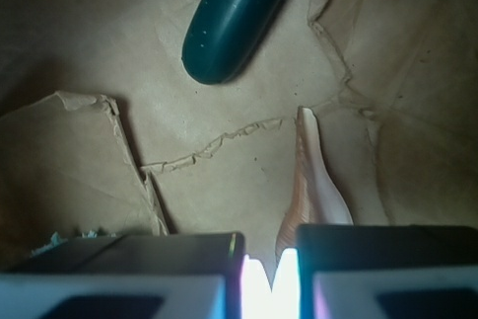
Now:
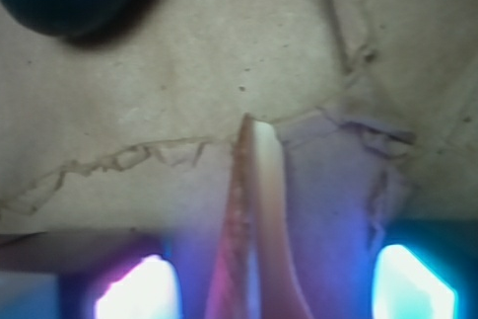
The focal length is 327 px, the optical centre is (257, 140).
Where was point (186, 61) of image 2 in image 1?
[269, 84]
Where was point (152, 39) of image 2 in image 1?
[252, 76]
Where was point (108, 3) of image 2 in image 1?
[236, 69]
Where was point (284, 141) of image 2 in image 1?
[316, 115]
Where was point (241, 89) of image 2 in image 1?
[295, 94]
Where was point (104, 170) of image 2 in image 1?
[240, 135]
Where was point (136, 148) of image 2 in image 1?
[253, 124]
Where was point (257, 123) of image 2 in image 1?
[304, 109]
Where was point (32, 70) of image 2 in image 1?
[199, 96]
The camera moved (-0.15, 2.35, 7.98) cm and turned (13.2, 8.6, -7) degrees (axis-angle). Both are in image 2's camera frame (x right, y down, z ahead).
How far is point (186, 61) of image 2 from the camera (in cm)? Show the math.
Same point in image 1: (269, 84)
Lens distortion: small
Corrected for the turn = (269, 84) rotated by (-13.2, -8.6, 7) degrees = (222, 159)
Shift in y = 159 - 61 = 98 px
Pixels from centre = 159 - 140 = 19 px
Depth = (focal length * move down - pixels from centre * move ahead) / shift = (327 * 2.35 - 19 * 7.98) / 98 = (768.45 - 151.62) / 98 = 616.83 / 98 = 6.3 cm
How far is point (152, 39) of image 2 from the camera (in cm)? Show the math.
Same point in image 1: (252, 76)
Lens distortion: small
Corrected for the turn = (252, 76) rotated by (-13.2, -8.6, 7) degrees = (206, 149)
Shift in y = 149 - 39 = 110 px
Pixels from centre = 149 - 140 = 9 px
Depth = (focal length * move down - pixels from centre * move ahead) / shift = (327 * 2.35 - 9 * 7.98) / 110 = (768.45 - 71.82) / 110 = 696.63 / 110 = 6.3 cm
